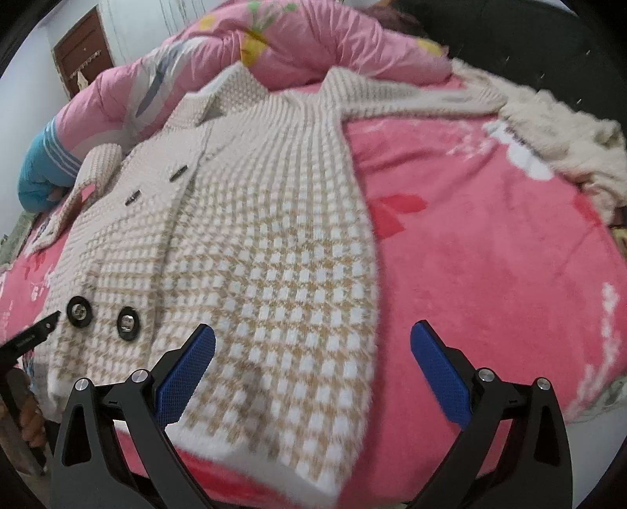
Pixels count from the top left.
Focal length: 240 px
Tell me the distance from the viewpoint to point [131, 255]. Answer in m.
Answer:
0.17
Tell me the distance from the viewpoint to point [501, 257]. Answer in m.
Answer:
0.14
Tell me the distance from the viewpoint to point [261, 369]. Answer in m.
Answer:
0.12
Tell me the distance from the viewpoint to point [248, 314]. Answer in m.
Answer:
0.14
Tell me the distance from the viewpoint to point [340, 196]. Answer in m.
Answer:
0.18
